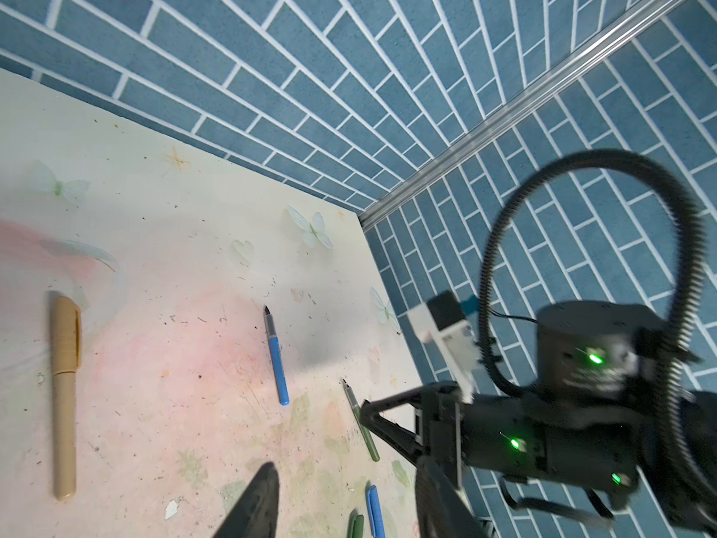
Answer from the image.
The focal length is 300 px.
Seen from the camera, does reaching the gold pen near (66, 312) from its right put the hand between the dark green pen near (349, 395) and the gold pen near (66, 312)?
Yes
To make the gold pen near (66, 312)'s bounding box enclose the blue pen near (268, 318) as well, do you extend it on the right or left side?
Right
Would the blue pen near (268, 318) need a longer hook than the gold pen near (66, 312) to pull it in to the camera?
Yes
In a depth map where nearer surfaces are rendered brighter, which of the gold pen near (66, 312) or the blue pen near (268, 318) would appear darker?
The blue pen
